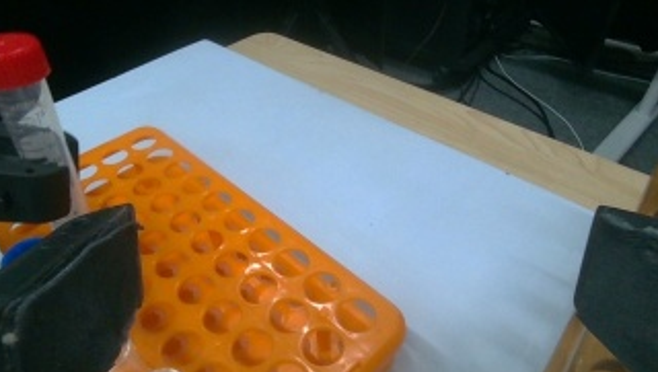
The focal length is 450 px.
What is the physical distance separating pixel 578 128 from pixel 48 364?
1.652 metres

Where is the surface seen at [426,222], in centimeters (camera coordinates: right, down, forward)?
(6.8, 2.6, 31.3)

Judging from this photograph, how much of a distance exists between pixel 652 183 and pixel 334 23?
4.755ft

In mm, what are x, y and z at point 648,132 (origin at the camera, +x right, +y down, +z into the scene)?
(987, -164, 1416)

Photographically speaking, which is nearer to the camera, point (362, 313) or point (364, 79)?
point (362, 313)

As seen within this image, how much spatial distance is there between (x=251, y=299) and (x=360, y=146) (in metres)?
0.198

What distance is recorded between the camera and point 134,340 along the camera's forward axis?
196 millimetres

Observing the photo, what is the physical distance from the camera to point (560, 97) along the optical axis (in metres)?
1.607

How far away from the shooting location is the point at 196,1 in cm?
122.0

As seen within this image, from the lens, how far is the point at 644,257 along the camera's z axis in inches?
2.89

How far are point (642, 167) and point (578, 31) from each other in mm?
516

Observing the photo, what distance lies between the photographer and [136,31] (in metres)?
1.071

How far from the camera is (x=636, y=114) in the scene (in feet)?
4.735

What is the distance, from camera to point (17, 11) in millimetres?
814

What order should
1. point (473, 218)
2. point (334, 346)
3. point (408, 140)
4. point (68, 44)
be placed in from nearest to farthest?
point (334, 346)
point (473, 218)
point (408, 140)
point (68, 44)

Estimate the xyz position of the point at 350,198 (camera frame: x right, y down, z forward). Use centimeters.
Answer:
(1.6, 0.9, 33.4)

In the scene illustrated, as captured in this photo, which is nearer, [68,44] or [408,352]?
[408,352]

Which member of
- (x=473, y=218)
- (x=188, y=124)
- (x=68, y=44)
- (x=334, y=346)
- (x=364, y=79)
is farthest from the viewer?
(x=68, y=44)

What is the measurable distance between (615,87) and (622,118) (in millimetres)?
207

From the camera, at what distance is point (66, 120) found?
1.384ft

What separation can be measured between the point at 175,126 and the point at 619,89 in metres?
1.717

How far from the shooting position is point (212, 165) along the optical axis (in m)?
0.366

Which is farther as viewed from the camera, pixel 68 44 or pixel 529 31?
pixel 529 31
